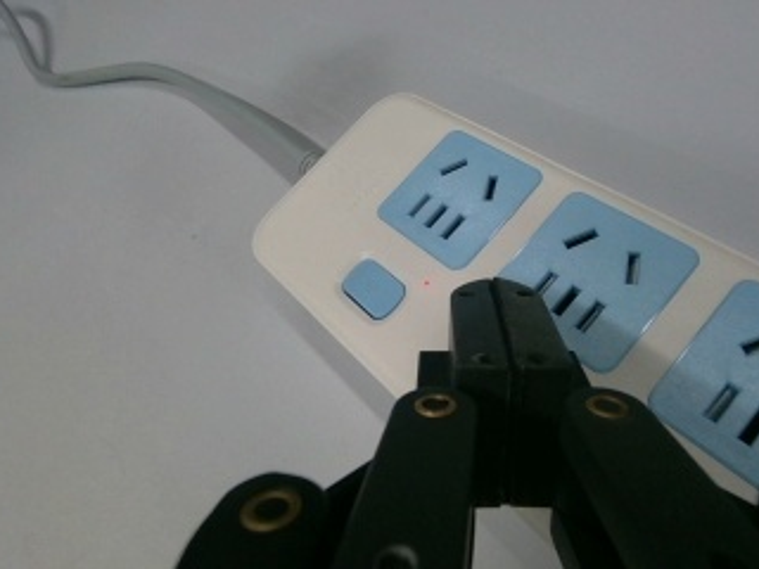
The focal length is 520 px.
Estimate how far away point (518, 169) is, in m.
0.132
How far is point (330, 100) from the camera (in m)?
0.218
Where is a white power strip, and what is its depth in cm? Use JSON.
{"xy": [328, 200], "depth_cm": 15.0}
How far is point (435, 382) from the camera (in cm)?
8.2
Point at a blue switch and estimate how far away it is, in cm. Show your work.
Location: (373, 285)
Edges: (358, 306), (387, 272)
Span in pixels = sqrt((387 - 358)^2 + (306 - 272)^2) = 45 px
Real span: about 1.1 cm
Depth = focal length * real span / span in pixels = 520 * 1.1 / 45 = 12.7 cm
